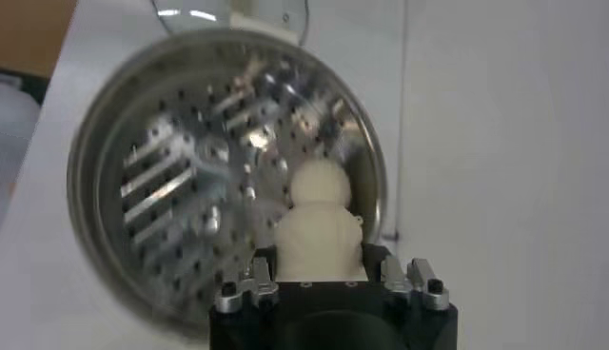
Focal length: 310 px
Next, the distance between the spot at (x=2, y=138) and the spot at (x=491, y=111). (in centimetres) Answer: Approx. 110.6 cm.
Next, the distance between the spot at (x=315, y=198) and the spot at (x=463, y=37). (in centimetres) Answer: Approx. 44.4 cm.
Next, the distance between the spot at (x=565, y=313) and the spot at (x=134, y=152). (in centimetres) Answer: Approx. 52.5 cm.
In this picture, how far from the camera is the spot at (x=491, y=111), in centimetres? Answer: Approx. 49.4 cm.
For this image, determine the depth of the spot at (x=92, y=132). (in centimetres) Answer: Approx. 26.0 cm.
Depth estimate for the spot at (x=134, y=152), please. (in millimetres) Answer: Approx. 323 mm.
